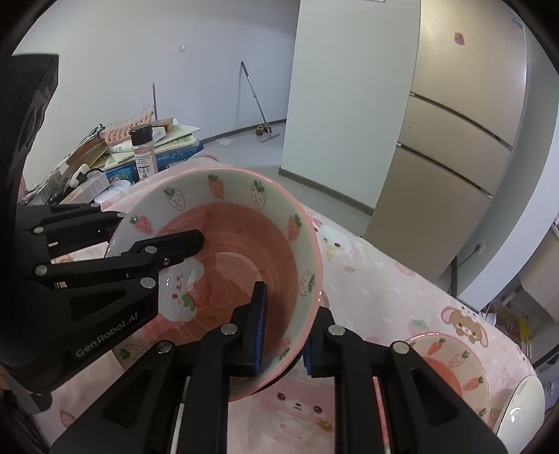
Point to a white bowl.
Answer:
[521, 411]

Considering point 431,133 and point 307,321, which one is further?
point 431,133

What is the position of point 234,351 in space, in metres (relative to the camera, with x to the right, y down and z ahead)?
(-0.016, 0.043, 0.069)

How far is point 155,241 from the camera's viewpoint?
0.349ft

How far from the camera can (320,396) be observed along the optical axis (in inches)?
4.90

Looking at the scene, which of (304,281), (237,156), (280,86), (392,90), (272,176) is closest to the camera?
(304,281)

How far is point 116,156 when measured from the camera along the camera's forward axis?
301mm

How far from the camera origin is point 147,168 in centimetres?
29.3

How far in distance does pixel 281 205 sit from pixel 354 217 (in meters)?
1.551

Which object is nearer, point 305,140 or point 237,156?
point 305,140

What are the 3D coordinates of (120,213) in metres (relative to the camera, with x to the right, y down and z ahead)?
(-0.108, -0.014, 0.118)

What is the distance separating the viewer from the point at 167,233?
0.129m

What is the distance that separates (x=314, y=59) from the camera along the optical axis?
1168 mm

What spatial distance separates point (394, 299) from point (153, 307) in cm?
21.6

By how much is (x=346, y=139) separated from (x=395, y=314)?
1.500 m

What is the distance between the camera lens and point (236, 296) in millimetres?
143

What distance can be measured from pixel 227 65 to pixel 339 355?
2919 millimetres

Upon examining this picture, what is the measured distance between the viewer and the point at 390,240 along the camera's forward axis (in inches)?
41.23
